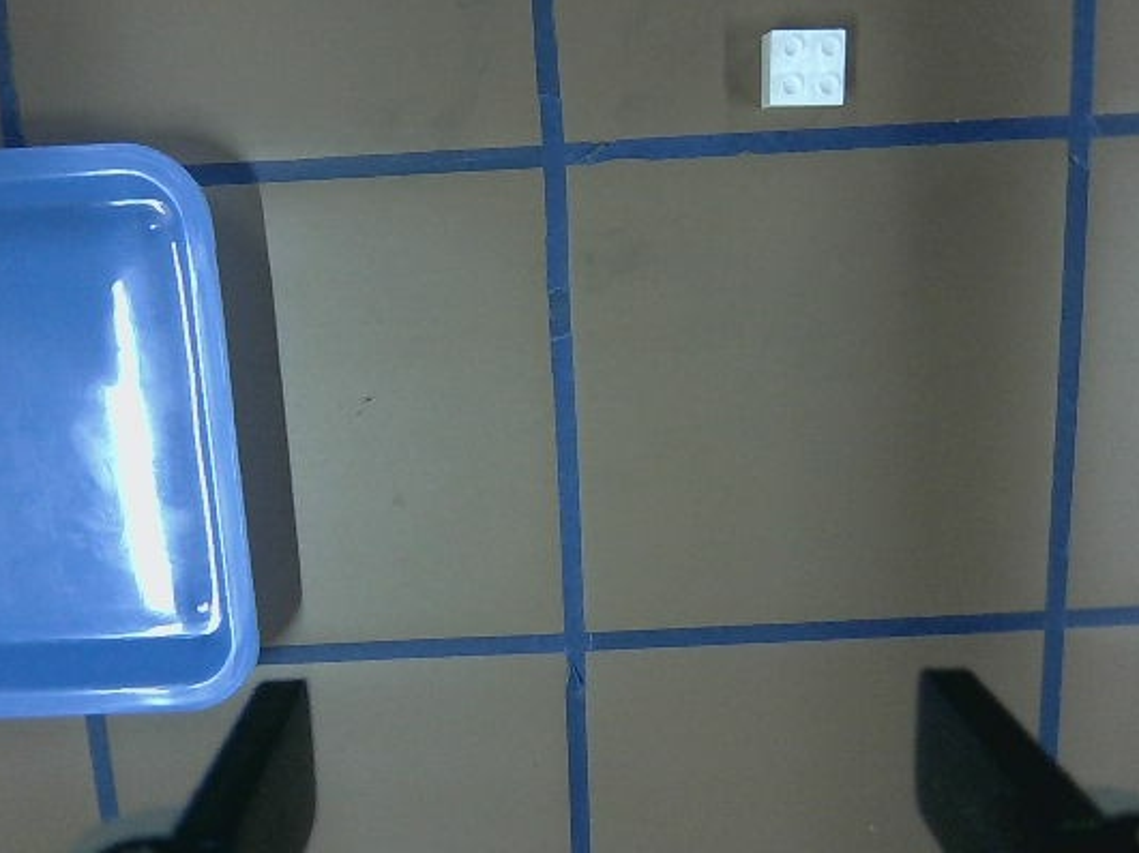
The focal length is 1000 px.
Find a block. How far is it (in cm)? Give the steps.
Location: (803, 58)
Edge pixels: (762, 68), (844, 68)
Size in pixels = 844 - 762 = 82 px
Physical size ~ 3.5 cm
Depth = focal length * physical size / size in pixels = 1000 * 3.5 / 82 = 42.7 cm
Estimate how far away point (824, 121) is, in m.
0.449
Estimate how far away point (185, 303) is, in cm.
46.2
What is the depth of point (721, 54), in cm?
44.4
